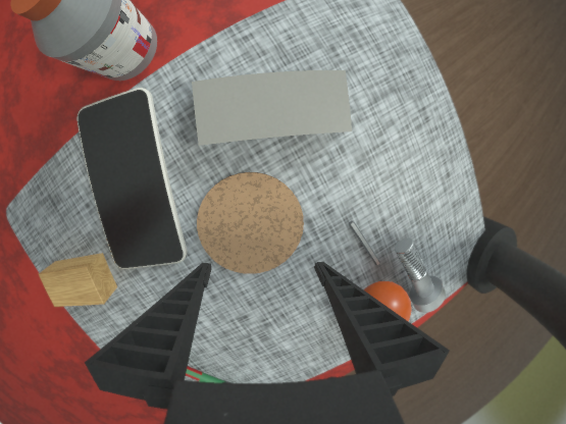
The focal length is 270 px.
Q: left/right distance from the fingertips to the driver bit at <364, 242>
Round it.
A: right by 9 cm
Q: Move the end effector until it points at the block at <271, 105> — how far in each direction, sideways and vertical? Round it.
A: right by 1 cm, up by 11 cm
Q: Along the approach axis only, how far from the fingertips to the driver bit at <364, 242>? Round it.
A: 4 cm
Q: how much to nudge the hand left or right for the phone at <131, 180>
Round it.
A: left by 11 cm
Q: Does the direction the gripper faces take it within 0.81 cm of the coaster at <250, 222>? Answer yes or no.
A: no
Q: i need the depth for the block at <79, 281>
Round it.
A: 20 cm
Q: How much should the hand move in the plane normal to the approach direction to point right at the bottle at <85, 21>? Round it.
A: left by 10 cm, up by 16 cm
